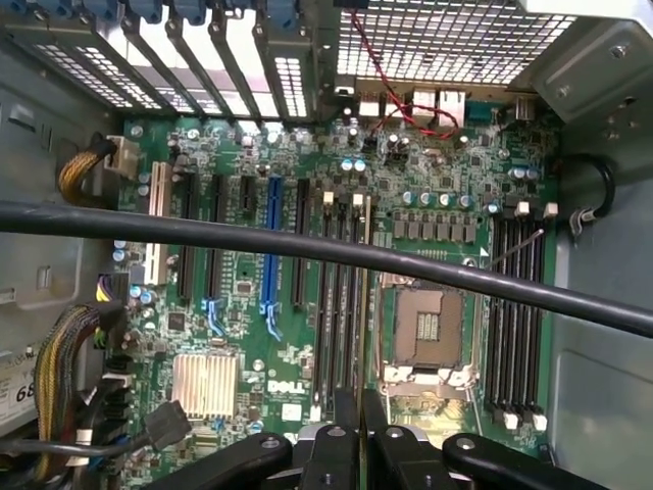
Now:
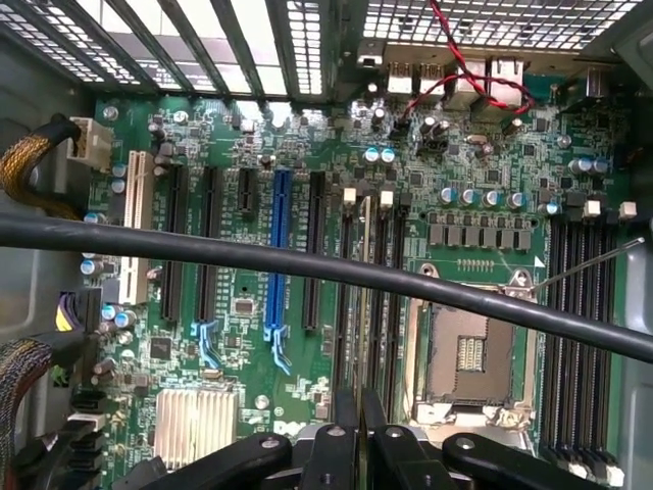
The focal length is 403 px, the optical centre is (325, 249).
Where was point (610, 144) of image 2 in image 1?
[541, 156]
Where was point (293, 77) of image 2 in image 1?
[282, 102]
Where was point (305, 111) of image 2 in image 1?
[294, 129]
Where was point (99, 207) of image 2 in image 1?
[128, 207]
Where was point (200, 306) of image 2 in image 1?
[209, 287]
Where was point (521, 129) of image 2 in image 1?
[469, 143]
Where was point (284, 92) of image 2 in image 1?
[276, 114]
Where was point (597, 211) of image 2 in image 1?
[526, 211]
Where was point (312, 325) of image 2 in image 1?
[299, 301]
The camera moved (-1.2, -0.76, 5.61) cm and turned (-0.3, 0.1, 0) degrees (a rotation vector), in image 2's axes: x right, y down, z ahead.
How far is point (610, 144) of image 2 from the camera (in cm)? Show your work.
Match in image 1: (541, 156)
Lens distortion: small
Corrected for the turn = (541, 156) rotated by (0.3, -0.1, 0) degrees = (540, 154)
Parallax in x = 540 − 610 = -70 px
Pixels from centre = 540 − 325 = 215 px
Depth = (focal length × move right − pixels from centre × move ahead) / parallax = (403 × (-1.2) − 215 × 5.61) / (-70) = (-483.6 − 1206.15) / (-70) = -1689.75 / (-70) = 24.1 cm
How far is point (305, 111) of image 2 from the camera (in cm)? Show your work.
Match in image 1: (294, 129)
Lens distortion: small
Corrected for the turn = (294, 129) rotated by (0.3, -0.1, 0) degrees = (293, 127)
Parallax in y = 127 − 111 = 16 px
Pixels from centre = 127 − 249 = -122 px
Depth = (focal length × move down − pixels from centre × move ahead) / parallax = (403 × (-0.76) − (-122) × 5.61) / 16 = (-306.28 − (-684.42)) / 16 = 378.14 / 16 = 23.6 cm
